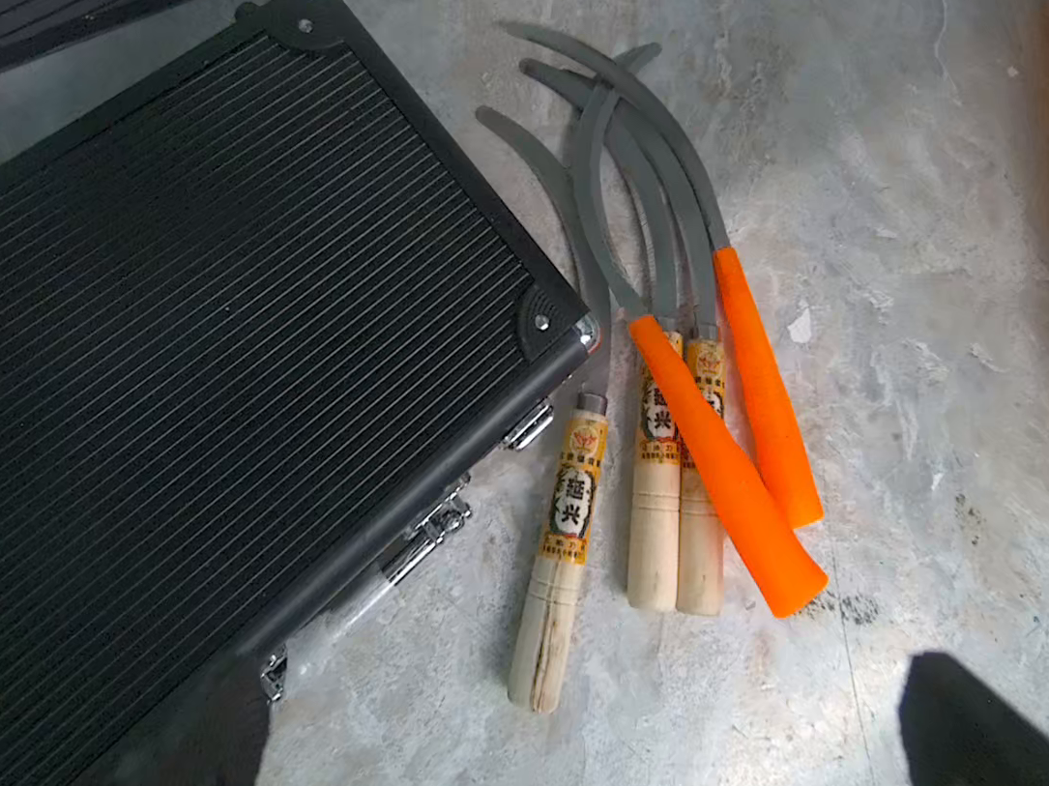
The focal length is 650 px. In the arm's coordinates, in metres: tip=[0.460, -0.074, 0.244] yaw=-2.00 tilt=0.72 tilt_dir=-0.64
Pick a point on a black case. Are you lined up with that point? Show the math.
Black case: at (47, 455)
Going straight down, the gripper lands at: (494, 534)
Gap right in the image ~ -0.166 m
Gap up in the image ~ 0.033 m
Image right, in the arm's axes = (cos(yaw), sin(yaw)) = (cos(-2.00), sin(-2.00)) = (-0.416, -0.909)
Image up, in the arm's axes = (-sin(yaw), cos(yaw)) = (0.909, -0.416)
Move = gap right * image right + gap up * image up = -0.166 * (-0.416, -0.909) + 0.033 * (0.909, -0.416) = (0.099, 0.137) m
Target = tip + move = (0.460, -0.074) + (0.099, 0.137) = (0.559, 0.063) m
Distance to move = sqrt(0.099**2 + 0.137**2) = 0.169 m
Lined up (within 0.02 m)? 0.169 >= 0.02, so no
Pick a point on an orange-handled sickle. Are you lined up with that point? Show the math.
Orange-handled sickle: at (789, 580)
Going straight down, the gripper lands at: (494, 534)
Gap right in the image ~ 0.129 m
Gap up in the image ~ -0.017 m
Image right, in the arm's axes = (cos(yaw), sin(yaw)) = (cos(-2.00), sin(-2.00)) = (-0.416, -0.909)
Image up, in the arm's axes = (-sin(yaw), cos(yaw)) = (0.909, -0.416)
Move = gap right * image right + gap up * image up = 0.129 * (-0.416, -0.909) + (-0.017) * (0.909, -0.416) = (-0.069, -0.110) m
Target = tip + move = (0.460, -0.074) + (-0.069, -0.110) = (0.391, -0.184) m
Distance to move = sqrt((-0.069)**2 + (-0.110)**2) = 0.130 m
Lined up (within 0.02 m)? 0.130 >= 0.02, so no
